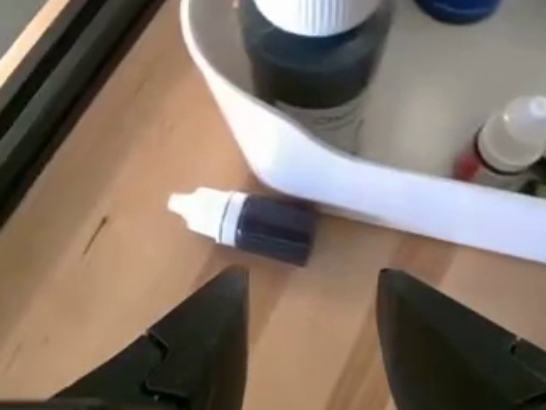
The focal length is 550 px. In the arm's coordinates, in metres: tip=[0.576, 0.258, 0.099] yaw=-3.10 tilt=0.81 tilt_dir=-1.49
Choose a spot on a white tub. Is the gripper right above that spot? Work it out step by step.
White tub: at (491, 213)
Going straight down, the gripper lands at: (317, 356)
Gap right in the picture ~ 0.045 m
Gap up in the picture ~ 0.027 m
Picture right, in the arm's axes = (cos(yaw), sin(yaw)) = (cos(-3.10), sin(-3.10)) = (-0.999, -0.042)
Picture up, in the arm's axes = (-sin(yaw), cos(yaw)) = (0.042, -0.999)
Move = gap right * picture right + gap up * picture up = 0.045 * (-0.999, -0.042) + 0.027 * (0.042, -0.999) = (-0.044, -0.029) m
Target = tip + move = (0.576, 0.258) + (-0.044, -0.029) = (0.532, 0.229) m
Length of the move = sqrt((-0.044)**2 + (-0.029)**2) = 0.053 m
Lined up (within 0.02 m)? 0.053 >= 0.02, so no
